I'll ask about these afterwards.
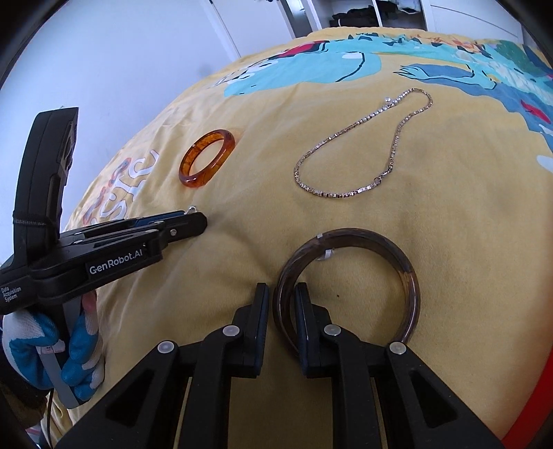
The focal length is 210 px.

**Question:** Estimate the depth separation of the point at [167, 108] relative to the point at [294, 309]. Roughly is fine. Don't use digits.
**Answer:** four hundred seventy-eight millimetres

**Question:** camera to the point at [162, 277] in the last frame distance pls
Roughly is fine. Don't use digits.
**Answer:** one hundred thirty-nine millimetres

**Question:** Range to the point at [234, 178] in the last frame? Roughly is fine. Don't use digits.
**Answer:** one hundred sixty-six millimetres

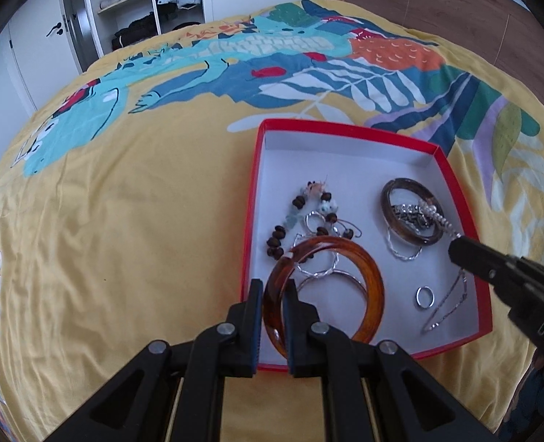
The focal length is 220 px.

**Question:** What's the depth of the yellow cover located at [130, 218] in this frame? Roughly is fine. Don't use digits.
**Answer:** one hundred eighty-eight millimetres

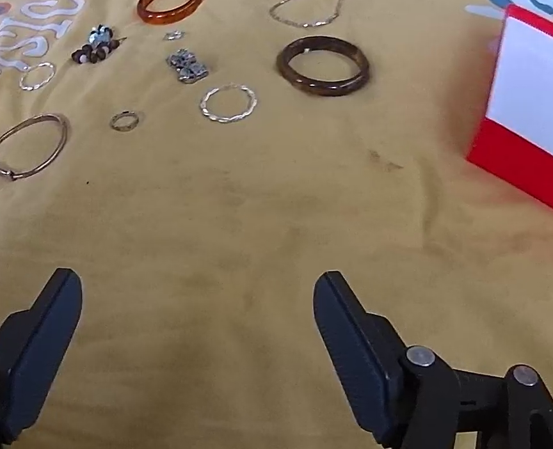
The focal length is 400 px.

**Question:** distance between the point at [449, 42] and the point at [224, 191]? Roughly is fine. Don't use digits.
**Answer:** two hundred sixty-one millimetres

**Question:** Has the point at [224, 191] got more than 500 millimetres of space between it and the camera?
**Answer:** no

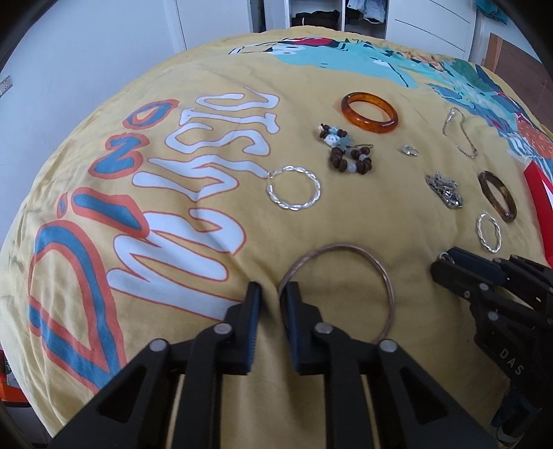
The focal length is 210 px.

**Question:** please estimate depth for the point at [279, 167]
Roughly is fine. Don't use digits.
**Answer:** one hundred sixty-one millimetres

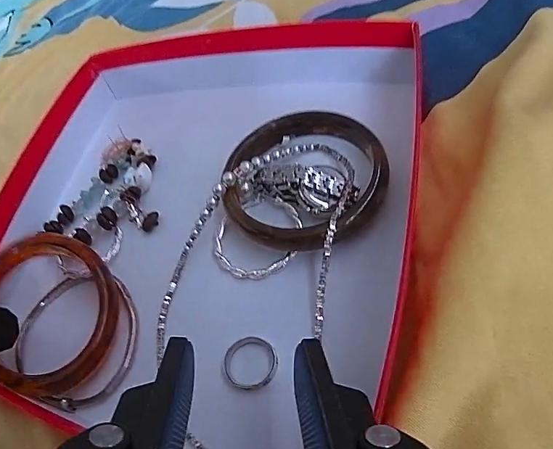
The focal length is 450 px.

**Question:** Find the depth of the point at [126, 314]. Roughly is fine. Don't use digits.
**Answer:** one hundred eighty-nine millimetres

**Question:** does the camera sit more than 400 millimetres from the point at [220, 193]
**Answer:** no

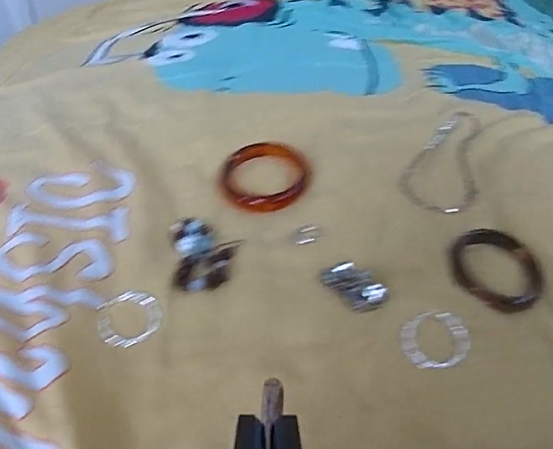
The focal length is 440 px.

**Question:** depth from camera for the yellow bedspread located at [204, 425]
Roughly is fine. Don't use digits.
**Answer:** two hundred eleven millimetres

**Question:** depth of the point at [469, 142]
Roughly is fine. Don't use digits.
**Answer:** four hundred thirteen millimetres

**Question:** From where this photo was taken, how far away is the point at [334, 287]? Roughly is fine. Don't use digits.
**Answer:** two hundred eighty-five millimetres

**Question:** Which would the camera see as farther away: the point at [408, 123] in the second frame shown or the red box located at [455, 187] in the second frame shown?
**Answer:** the point at [408, 123] in the second frame shown

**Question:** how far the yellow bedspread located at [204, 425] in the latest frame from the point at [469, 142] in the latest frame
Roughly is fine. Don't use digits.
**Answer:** three hundred sixty-six millimetres

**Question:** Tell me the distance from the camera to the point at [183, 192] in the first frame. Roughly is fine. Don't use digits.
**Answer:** one hundred ninety-three millimetres

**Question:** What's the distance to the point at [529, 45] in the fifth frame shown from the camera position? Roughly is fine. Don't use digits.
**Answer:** one hundred ninety millimetres

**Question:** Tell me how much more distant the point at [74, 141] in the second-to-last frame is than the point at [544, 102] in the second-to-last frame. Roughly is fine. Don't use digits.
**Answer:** ninety-three millimetres

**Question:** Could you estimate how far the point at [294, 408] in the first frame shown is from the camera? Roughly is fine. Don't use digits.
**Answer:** seventy-two millimetres

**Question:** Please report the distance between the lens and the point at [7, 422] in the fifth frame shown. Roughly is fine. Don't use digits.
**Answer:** one hundred sixty-five millimetres

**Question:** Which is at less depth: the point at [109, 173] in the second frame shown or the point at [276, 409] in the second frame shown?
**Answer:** the point at [276, 409] in the second frame shown

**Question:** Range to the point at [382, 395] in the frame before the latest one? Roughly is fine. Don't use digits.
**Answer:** one hundred nineteen millimetres

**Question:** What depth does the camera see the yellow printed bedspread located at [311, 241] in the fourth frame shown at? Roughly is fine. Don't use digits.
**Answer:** one hundred twenty-five millimetres

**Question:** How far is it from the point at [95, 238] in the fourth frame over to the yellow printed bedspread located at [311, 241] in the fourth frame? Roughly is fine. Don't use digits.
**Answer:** one hundred sixty-four millimetres

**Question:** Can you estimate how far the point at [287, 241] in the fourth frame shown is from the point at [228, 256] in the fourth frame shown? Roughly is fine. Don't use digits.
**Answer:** thirty-five millimetres

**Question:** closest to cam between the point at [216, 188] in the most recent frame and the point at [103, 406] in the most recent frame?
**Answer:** the point at [103, 406] in the most recent frame

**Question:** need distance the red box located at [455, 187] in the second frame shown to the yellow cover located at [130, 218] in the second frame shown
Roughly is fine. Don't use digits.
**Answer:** three hundred thirty millimetres

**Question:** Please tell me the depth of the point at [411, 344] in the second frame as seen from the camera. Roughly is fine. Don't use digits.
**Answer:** one hundred thirty-three millimetres

